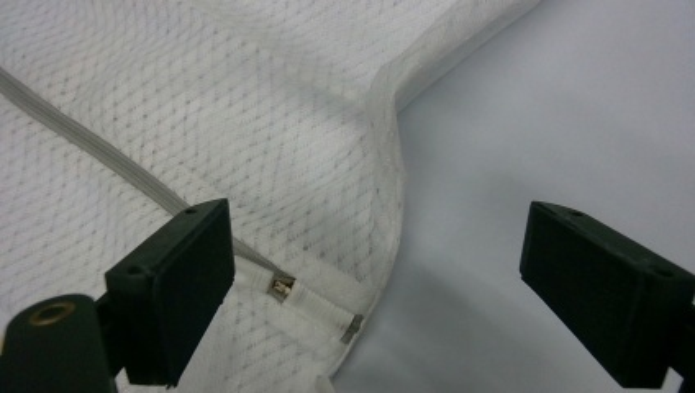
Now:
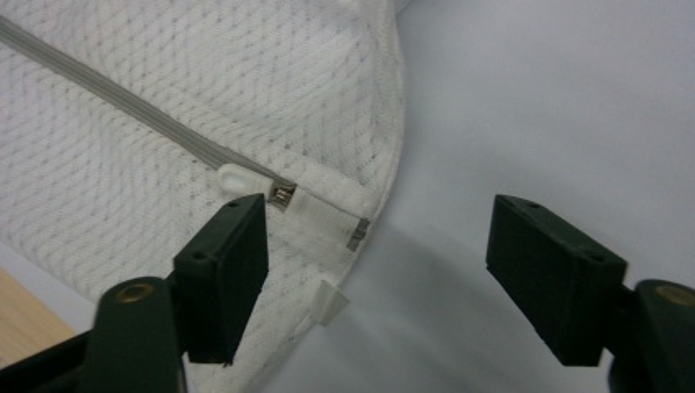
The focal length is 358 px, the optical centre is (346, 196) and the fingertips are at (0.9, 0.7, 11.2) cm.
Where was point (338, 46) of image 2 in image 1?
[342, 137]
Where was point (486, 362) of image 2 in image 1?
out of view
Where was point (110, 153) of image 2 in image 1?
[116, 225]
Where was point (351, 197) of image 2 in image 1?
[348, 294]
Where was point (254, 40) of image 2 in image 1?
[262, 125]
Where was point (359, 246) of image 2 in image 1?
[353, 338]
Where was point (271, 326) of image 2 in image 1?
out of view
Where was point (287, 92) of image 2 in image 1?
[291, 180]
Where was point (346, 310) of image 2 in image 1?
out of view
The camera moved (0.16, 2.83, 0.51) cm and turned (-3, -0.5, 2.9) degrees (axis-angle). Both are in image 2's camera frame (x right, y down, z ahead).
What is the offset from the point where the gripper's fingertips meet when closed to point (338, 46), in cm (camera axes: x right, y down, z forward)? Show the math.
Match in image 1: (342, 137)
Lens distortion: small
With the camera's turn undone = (342, 137) rotated by (3, 0.5, -2.9) degrees = (342, 118)
Disparity in y = 118 − 46 = 72 px
Pixels from centre = 118 − 196 = -78 px
Depth = (focal length × move down − pixels from centre × move ahead) ÷ disparity = (358 × 2.83 − (-78) × 0.51) ÷ 72 = (1013.14 − (-39.78)) ÷ 72 = 1052.92 ÷ 72 = 14.6 cm
Right of the camera = (x − centre x) × depth ÷ focal length = (338 − 346) × 14.6 ÷ 358 = -0.3 cm
Down from the camera = (y − centre y) × depth ÷ focal length = (46 − 196) × 14.6 ÷ 358 = -6.1 cm
Offset = (right, down, depth) − fingertips = (-0.3, -6.1, 14.6) − (0.9, 0.7, 11.2) = (-1.2, -6.8, 3.4) cm
Between the fingers? no
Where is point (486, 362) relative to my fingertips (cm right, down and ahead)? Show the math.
Match in image 1: out of view, so can't triangulate
Estimated depth ≈ 12.5 cm
Right of the camera = (x − centre x) × depth ÷ focal length = (486 − 346) × 12.5 ÷ 358 = 4.9 cm
Down from the camera = (y − centre y) × depth ÷ focal length = (362 − 196) × 12.5 ÷ 358 = 5.8 cm
Offset = (right, down, depth) − fingertips = (4.9, 5.8, 12.5) − (0.9, 0.7, 11.2) = (4.0, 5.1, 1.3) cm
Between the fingers? no
